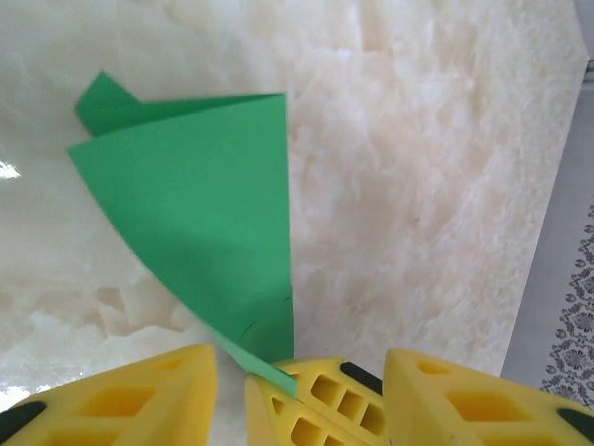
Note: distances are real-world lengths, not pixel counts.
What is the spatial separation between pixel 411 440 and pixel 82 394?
60 mm

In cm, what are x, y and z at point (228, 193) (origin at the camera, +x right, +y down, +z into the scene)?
(-3.0, -1.3, 17.5)

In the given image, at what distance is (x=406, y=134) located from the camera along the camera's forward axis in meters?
0.280

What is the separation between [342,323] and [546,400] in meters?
0.209

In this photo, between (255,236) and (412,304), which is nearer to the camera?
(255,236)

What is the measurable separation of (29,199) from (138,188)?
0.115 ft

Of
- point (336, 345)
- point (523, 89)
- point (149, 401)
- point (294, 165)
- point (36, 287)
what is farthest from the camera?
point (523, 89)

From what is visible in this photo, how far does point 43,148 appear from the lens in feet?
0.428

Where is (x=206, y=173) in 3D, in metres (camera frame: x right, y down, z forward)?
(-0.038, -0.021, 0.165)

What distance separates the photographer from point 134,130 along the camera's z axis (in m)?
0.143

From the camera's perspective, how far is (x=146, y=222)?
15.5 centimetres

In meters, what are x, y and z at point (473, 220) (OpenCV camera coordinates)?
(0.178, -0.003, 0.396)

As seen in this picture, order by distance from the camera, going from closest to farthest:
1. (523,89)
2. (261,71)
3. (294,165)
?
(261,71) → (294,165) → (523,89)

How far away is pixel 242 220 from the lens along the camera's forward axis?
0.606ft

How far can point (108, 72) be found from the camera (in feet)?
0.458

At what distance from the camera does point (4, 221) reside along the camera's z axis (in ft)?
0.417

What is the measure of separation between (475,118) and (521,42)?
117 mm

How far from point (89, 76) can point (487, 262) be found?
43.6 cm

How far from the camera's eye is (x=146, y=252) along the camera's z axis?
0.159 metres

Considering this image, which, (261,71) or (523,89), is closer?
(261,71)

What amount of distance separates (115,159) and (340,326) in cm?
18.5

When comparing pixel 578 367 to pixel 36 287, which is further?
pixel 578 367

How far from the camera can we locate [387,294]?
305 millimetres
